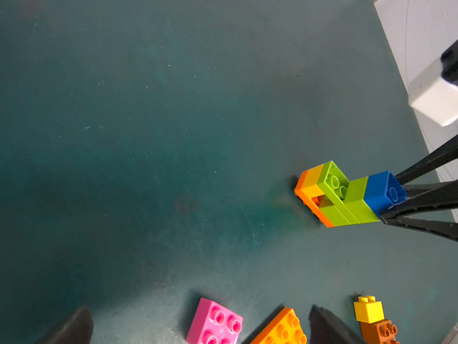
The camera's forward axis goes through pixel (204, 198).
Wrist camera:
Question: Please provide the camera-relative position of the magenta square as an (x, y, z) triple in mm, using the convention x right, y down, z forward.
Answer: (10, 90, 163)

